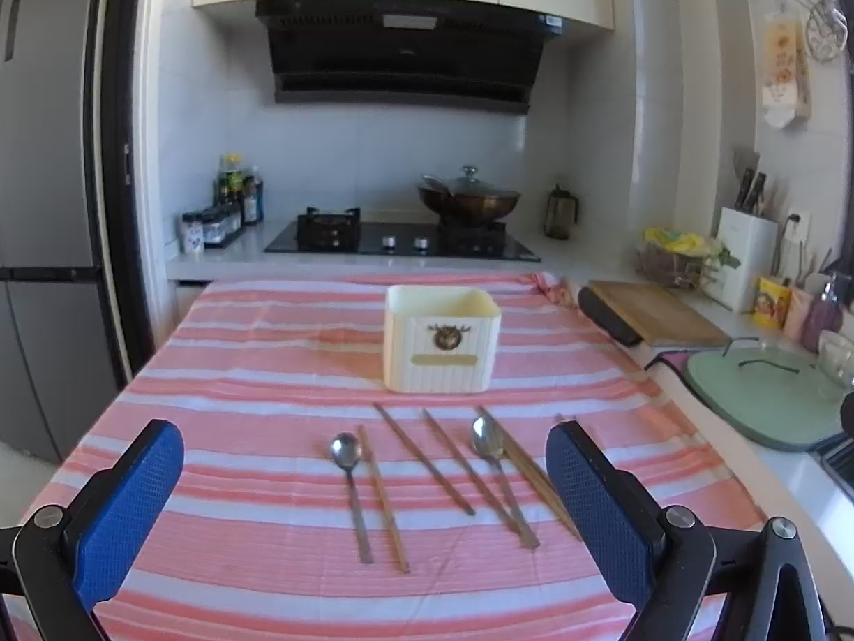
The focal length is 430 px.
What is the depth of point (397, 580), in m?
0.324
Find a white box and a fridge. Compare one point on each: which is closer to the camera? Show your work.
White box: pixel (442, 332), depth ≈ 58.1 cm
Fridge: pixel (35, 294), depth ≈ 101.9 cm
Comparison: 58.1 < 101.9
Closer to the camera: white box
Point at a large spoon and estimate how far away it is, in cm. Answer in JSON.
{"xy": [345, 448], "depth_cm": 47.9}
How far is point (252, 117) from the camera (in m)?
1.435
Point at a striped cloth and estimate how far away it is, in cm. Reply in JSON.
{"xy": [248, 584], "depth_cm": 31.0}
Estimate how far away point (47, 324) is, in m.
1.049
